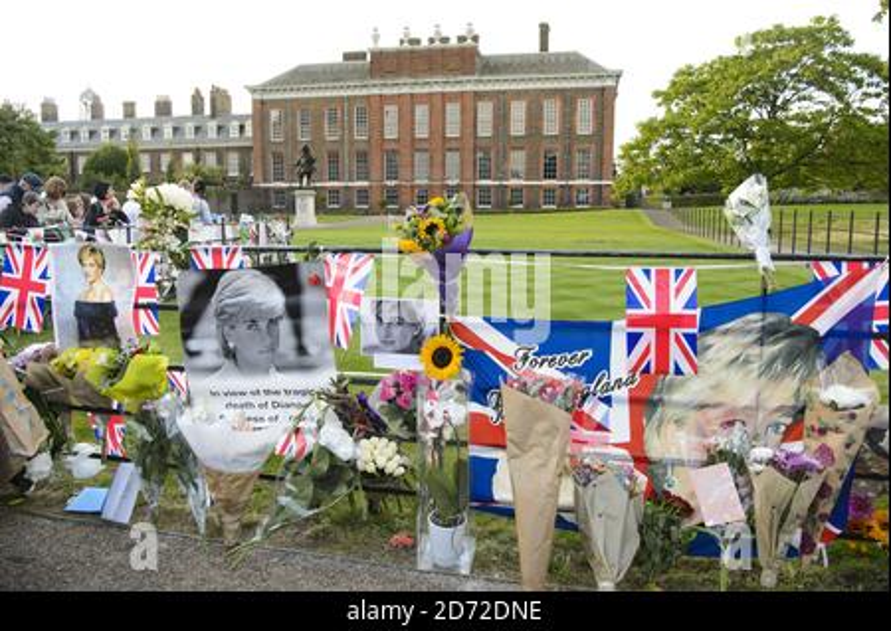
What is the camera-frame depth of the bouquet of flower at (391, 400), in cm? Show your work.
Edge pixels: (401, 370), (401, 437)
Physical size parallel to the image plane ≈ 32.6 cm
Size in the image = 437 - 370 = 67 px
Focal length ≈ 780 px
Distance from the camera = focal length * physical size / size in the image = 780 * 32.6 / 67 = 379.5 cm
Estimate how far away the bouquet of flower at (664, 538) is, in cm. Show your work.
Edge pixels: (666, 491), (657, 586)
Physical size parallel to the image plane ≈ 39.8 cm
Size in the image = sqrt((666 - 657)^2 + (586 - 491)^2) = 95 px
Distance from the camera = focal length * physical size / size in the image = 780 * 39.8 / 95 = 326.8 cm
